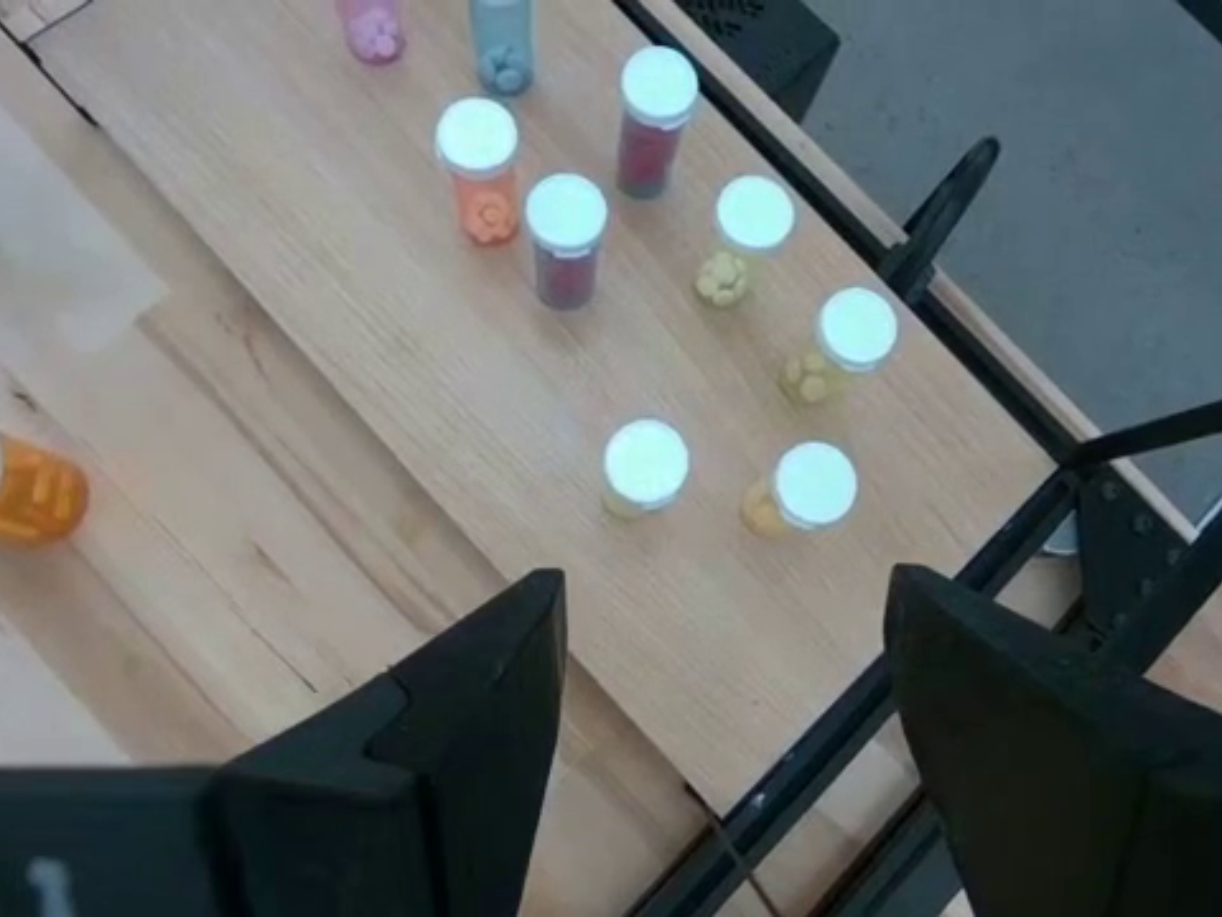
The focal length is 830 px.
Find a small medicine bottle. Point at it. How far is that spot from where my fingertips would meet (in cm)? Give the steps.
Where the fingertips would meet: at (734, 606), depth: about 10.9 cm
Small medicine bottle: at (474, 126), depth: about 27.2 cm
Forward = object depth - fingertip depth = 27.2 - 10.9 = 16.3 cm
Right of the fingertips: about -7.0 cm
Down from the fingertips: about -13.0 cm
Distance = sqrt(forward^2 + right^2 + down^2) = sqrt(16.3^2 + (-7.0)^2 + (-13.0)^2) = 22.0 cm
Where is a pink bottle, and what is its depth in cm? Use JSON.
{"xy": [367, 42], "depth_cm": 32.8}
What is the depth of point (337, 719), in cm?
6.6
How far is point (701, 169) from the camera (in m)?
0.35
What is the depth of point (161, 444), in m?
0.34
